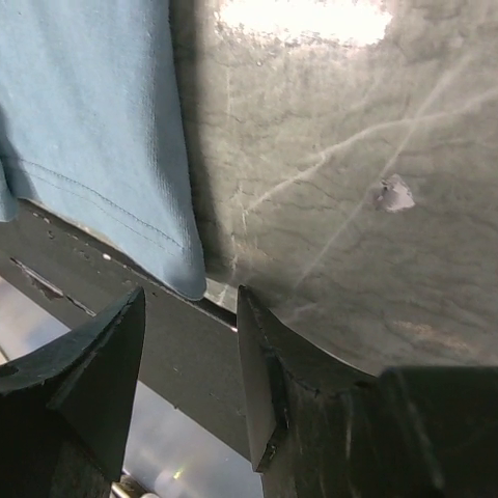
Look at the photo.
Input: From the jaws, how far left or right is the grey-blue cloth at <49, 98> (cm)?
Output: Left by 5.2 cm.
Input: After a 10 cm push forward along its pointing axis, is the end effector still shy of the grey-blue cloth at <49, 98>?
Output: No.
